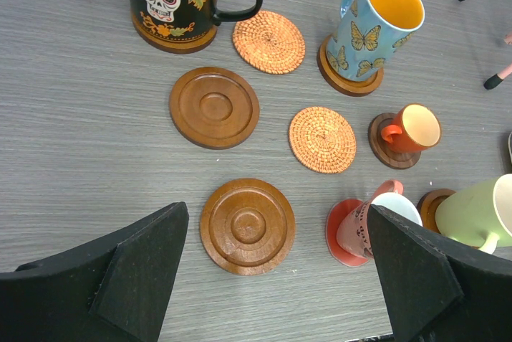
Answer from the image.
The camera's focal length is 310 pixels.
What's the remaining forward stroke to the ringed wooden coaster at 247,221? A rough figure will do. Answer in a sentence.
The forward distance from the fingertips along the gripper's axis to the ringed wooden coaster at 247,221 is 10 cm.
What's the remaining forward stroke to the green mug at 490,216? A rough figure will do. Answer in a sentence.
The forward distance from the fingertips along the gripper's axis to the green mug at 490,216 is 10 cm.
What's the remaining forward stroke to the red coaster at 344,205? A rough figure will do. Answer in a sentence.
The forward distance from the fingertips along the gripper's axis to the red coaster at 344,205 is 14 cm.
What's the remaining forward stroke to the orange cup at 412,134? A rough figure will do. Answer in a sentence.
The forward distance from the fingertips along the gripper's axis to the orange cup at 412,134 is 21 cm.
Compared with the jaws, is the green mug at 490,216 on the left or the right? Answer in a sentence.
With the gripper as reference, the green mug at 490,216 sits to the right.
How much lateral travel brings the tool tip in line with the ringed wooden coaster at 247,221? A rough figure will do. Answer in a sentence.
The arm's lateral step to align the jaws with the ringed wooden coaster at 247,221 is 4 cm left.
